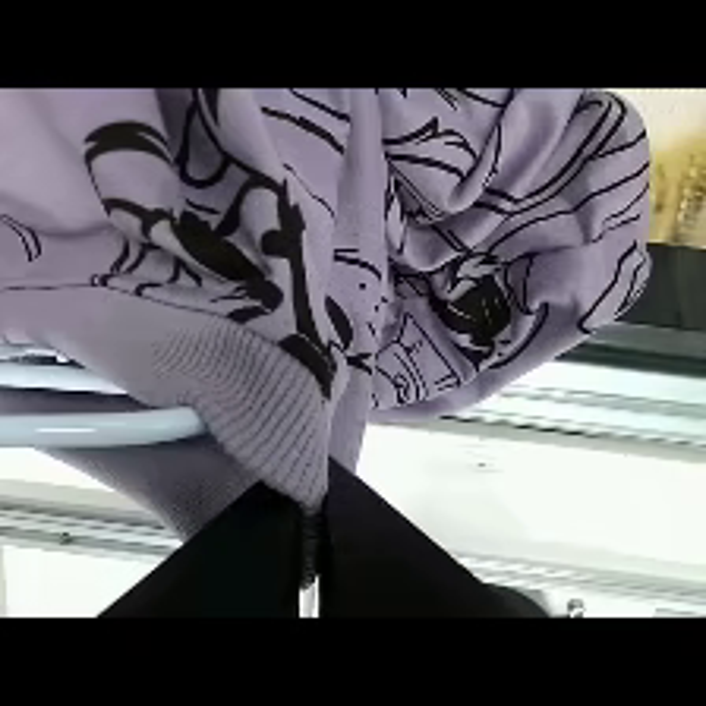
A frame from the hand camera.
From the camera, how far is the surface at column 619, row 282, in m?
roughly 0.32 m
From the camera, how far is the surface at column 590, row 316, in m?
roughly 0.32 m
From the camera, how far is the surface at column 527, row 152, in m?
roughly 0.30 m
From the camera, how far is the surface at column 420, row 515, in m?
roughly 0.49 m
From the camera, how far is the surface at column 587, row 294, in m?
roughly 0.32 m
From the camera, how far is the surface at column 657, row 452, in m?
roughly 0.46 m
